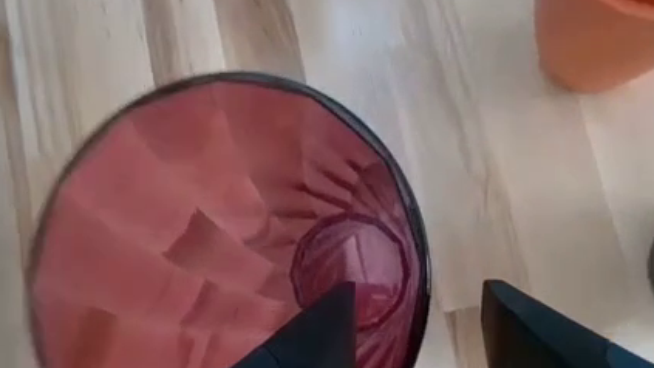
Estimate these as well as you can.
Question: depth from camera for the surface at (469,340)
Answer: 23.4 centimeters

Question: Compute the depth of the surface at (45,20) in camera coordinates.
Answer: 32.3 centimeters

Question: How much distance separates the camera from the surface at (161,34)?
Answer: 30.2 centimeters

Question: Check whether the distance from the camera to the surface at (410,98) exceeds 56 centimeters. (Y/N)
Answer: N

Question: What's the camera depth reading for the surface at (537,345)?
Answer: 7.1 centimeters

